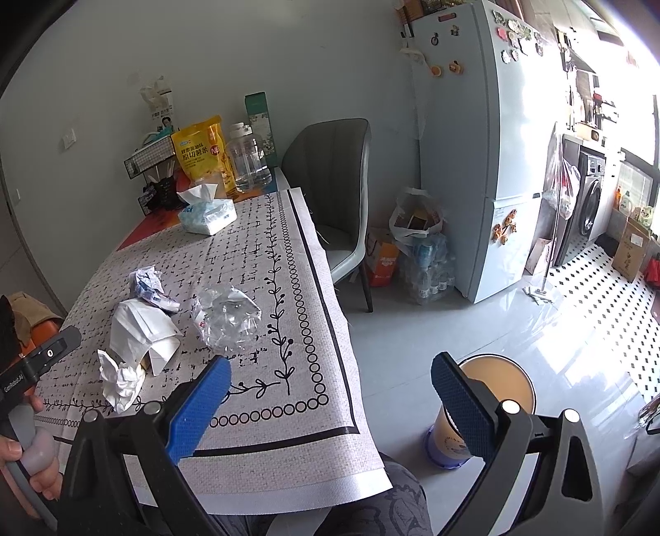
The range from the camera to the bin at [499, 377] is 52 cm.
The depth of pixel [302, 491] is 14 cm.
Pixel [424, 238] appears at a camera distance of 108 cm.
Measured from the camera, the closer of pixel [394, 403] and pixel [294, 177] is pixel [394, 403].
